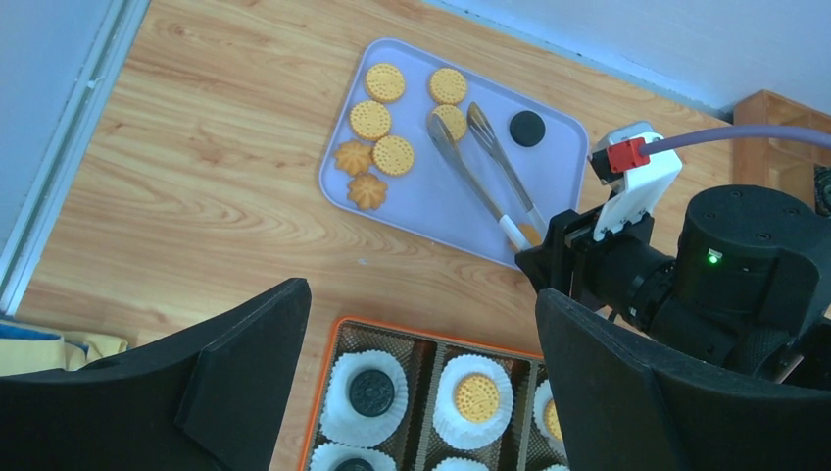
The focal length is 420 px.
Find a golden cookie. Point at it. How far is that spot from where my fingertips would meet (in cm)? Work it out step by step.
Where the fingertips would meet: pixel (421, 292), depth ~ 14.9 cm
Golden cookie: pixel (453, 115), depth ~ 51.3 cm
Ahead = object depth - fingertip depth = 51.3 - 14.9 = 36.4 cm
Right of the fingertips ~ 3.7 cm
Down from the fingertips ~ -16.9 cm
Total distance = sqrt(ahead**2 + right**2 + down**2) = sqrt(36.4**2 + 3.7**2 + (-16.9)**2) = 40.3 cm
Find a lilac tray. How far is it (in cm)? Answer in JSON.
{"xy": [432, 201], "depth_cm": 49.1}
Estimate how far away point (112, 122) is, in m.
0.417
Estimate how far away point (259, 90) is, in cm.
46.3
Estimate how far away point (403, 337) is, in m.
0.433
